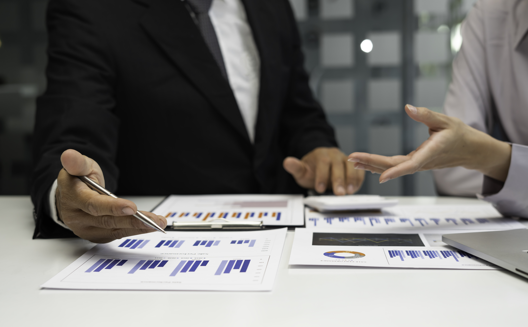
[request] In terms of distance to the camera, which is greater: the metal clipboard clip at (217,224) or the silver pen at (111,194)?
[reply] The metal clipboard clip
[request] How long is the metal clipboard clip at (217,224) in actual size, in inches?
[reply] 4.8 inches
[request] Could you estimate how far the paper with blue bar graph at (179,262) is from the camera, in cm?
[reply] 52.2 centimetres
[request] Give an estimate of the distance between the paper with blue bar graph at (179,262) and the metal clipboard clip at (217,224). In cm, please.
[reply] 13.0 centimetres
